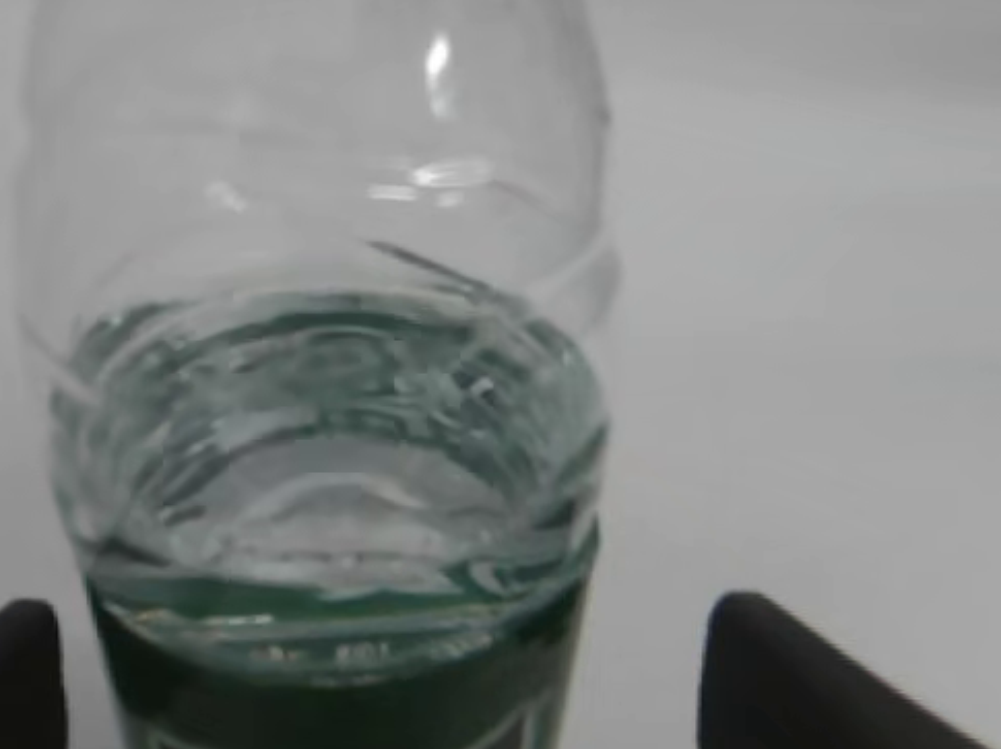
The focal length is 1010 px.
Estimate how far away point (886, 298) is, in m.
0.311
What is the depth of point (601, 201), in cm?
36.3
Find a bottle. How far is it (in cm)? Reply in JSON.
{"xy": [316, 267], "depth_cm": 32.8}
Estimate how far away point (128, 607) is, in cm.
10.1
